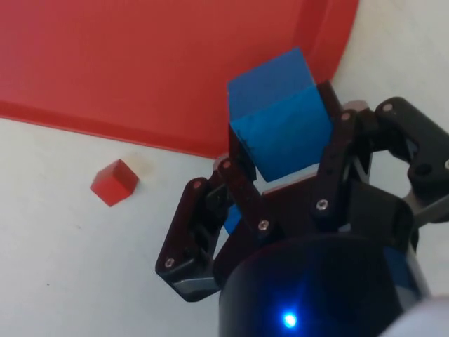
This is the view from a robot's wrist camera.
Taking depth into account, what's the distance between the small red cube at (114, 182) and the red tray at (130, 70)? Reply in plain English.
roughly 10.6 cm
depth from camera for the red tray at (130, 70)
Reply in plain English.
The camera is 36.2 cm from the red tray at (130, 70).
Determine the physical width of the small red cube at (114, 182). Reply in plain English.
Probably around 3.9 cm.
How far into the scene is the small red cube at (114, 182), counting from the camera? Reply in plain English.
Roughly 40.1 cm from the viewpoint.
